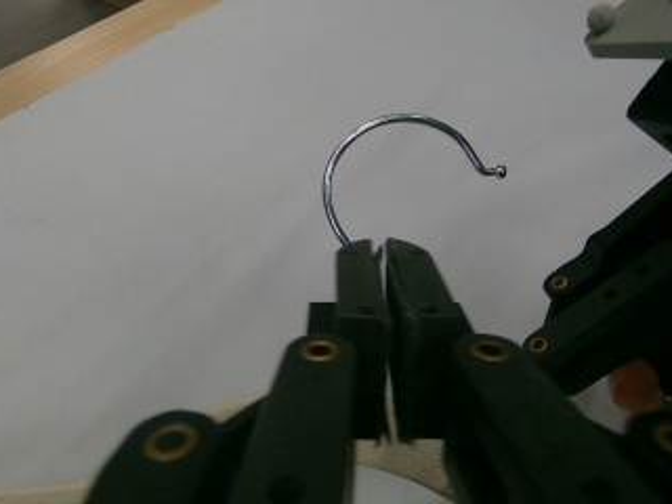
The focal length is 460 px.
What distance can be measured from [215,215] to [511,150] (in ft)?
0.57

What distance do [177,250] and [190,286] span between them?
0.02 metres

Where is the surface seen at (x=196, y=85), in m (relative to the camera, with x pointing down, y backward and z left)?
(-0.114, -0.308, 0.095)

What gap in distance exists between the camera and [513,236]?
0.755 ft

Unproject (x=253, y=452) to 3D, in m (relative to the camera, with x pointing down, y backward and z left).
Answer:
(0.023, -0.052, 0.009)

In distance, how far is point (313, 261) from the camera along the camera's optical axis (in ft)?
0.73

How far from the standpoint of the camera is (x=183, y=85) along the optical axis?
1.011 ft

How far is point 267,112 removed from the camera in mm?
290

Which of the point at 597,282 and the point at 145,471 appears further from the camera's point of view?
the point at 597,282

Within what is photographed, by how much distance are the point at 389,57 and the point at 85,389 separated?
0.922 feet

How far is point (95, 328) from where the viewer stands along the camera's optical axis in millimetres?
200

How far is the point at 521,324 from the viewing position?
7.90 inches

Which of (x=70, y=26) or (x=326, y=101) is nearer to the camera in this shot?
(x=326, y=101)

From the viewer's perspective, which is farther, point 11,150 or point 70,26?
point 70,26

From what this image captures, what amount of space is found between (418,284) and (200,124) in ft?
0.78

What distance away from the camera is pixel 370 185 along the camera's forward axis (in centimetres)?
25.2

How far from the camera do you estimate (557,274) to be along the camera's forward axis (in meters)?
0.14

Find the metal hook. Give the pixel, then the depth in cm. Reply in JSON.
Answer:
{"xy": [397, 158], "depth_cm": 26.5}
